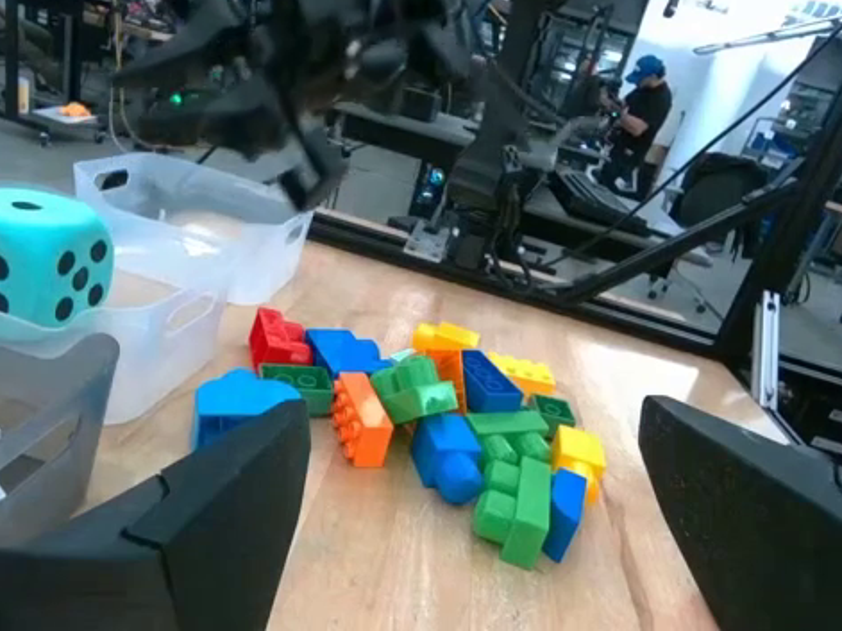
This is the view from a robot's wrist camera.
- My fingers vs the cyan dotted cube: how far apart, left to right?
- left: 25.4 centimetres
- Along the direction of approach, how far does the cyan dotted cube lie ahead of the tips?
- 24.5 centimetres
